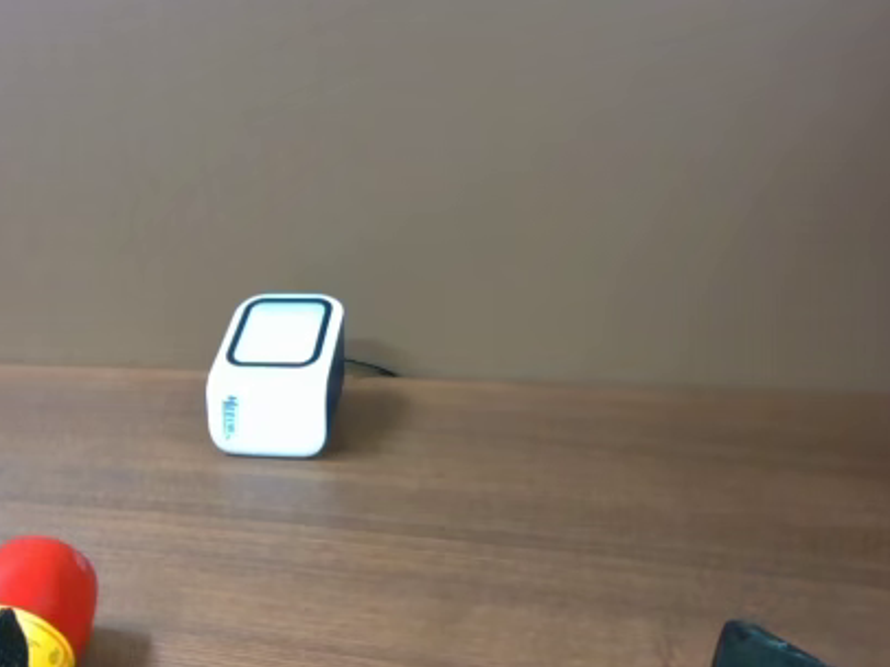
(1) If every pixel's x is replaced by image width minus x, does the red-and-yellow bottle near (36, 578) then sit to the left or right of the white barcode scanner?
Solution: Right.
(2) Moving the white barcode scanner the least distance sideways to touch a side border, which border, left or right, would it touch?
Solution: Left.
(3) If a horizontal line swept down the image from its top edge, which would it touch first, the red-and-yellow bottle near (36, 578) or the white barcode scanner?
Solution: The white barcode scanner.
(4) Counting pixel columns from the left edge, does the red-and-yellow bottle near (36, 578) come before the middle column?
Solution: Yes.
